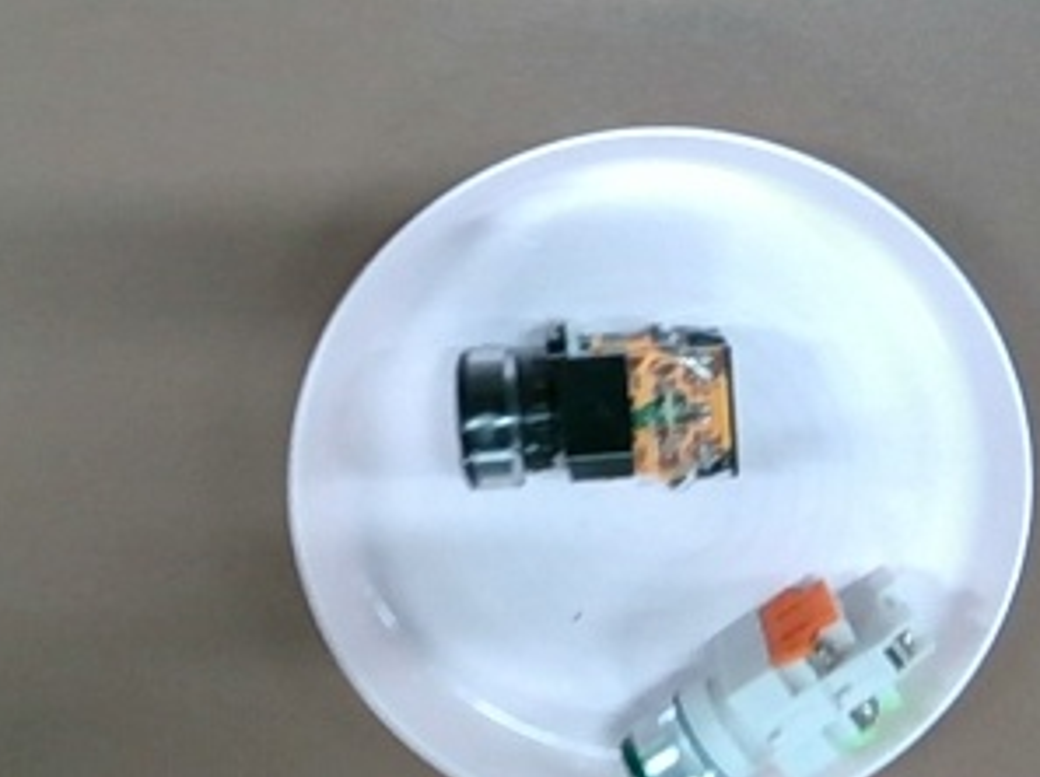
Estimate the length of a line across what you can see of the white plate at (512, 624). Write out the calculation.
Physical size ≈ 18.5 cm
Edge pixels: (292, 484), (1031, 484)
Size in the image = 1031 - 292 = 739 px
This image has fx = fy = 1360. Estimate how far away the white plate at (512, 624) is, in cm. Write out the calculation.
Depth = focal length * physical size / size in the image = 1360 * 18.5 / 739 = 34.0 cm
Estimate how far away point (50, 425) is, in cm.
36.0
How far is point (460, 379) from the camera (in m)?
0.323
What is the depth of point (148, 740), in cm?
37.9
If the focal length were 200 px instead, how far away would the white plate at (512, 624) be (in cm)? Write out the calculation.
Depth = focal length * physical size / size in the image = 200 * 18.5 / 739 = 5.0 cm
